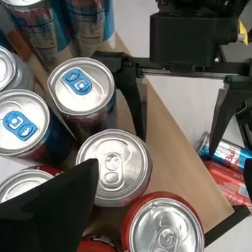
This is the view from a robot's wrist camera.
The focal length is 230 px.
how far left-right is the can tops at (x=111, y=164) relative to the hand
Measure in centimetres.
Probably 3.6 centimetres to the left.
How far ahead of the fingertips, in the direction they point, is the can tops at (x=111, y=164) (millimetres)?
46 millimetres more.
